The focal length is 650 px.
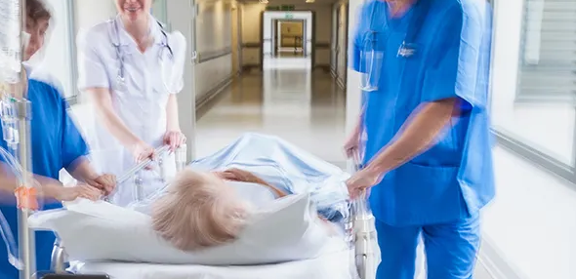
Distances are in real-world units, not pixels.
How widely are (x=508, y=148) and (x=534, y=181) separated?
0.52 m

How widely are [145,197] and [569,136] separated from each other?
1.74 meters

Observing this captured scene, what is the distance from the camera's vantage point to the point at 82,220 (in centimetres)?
130

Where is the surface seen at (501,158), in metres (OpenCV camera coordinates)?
(1.10, 0.10, 3.44)

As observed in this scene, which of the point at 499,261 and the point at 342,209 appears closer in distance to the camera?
the point at 342,209

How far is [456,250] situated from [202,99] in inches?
320

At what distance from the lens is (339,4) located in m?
15.7

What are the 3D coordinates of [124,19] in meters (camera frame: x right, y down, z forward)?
(-0.60, -0.44, 2.38)

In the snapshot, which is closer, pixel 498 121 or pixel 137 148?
pixel 137 148

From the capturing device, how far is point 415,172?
1.85m

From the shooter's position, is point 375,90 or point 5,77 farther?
point 375,90

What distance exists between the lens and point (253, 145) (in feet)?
8.92

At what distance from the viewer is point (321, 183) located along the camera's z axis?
2.36 metres

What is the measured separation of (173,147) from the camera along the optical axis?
2366mm

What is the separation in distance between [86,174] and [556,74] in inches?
90.3

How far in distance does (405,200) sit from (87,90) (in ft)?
4.12

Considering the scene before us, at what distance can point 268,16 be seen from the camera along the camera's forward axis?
22353 millimetres

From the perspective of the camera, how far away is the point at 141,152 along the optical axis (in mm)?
2217

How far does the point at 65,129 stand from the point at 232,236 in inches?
26.8

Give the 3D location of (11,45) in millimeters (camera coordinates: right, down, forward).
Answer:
(-518, -177, 1199)

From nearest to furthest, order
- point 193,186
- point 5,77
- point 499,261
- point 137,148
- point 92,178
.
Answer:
point 5,77 → point 193,186 → point 92,178 → point 137,148 → point 499,261

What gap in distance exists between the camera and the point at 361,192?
1.70 meters

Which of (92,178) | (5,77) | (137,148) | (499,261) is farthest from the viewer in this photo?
(499,261)
